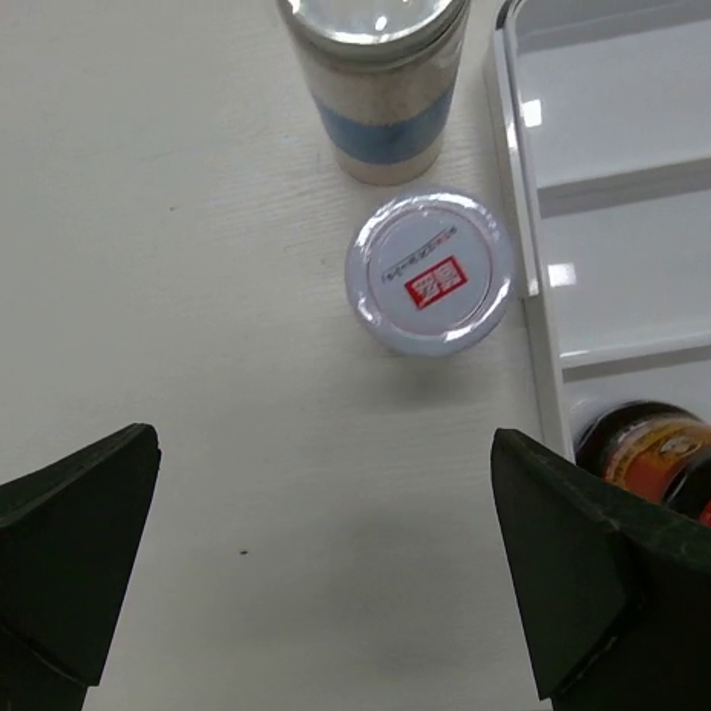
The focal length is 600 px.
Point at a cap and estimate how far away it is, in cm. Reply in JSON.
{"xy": [351, 29], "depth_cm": 16.0}
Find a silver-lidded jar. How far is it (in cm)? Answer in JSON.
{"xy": [379, 60], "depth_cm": 16.7}
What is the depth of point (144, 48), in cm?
31.5
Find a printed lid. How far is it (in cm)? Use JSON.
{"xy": [431, 261], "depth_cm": 21.4}
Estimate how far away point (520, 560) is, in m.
0.125
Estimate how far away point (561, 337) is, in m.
0.295
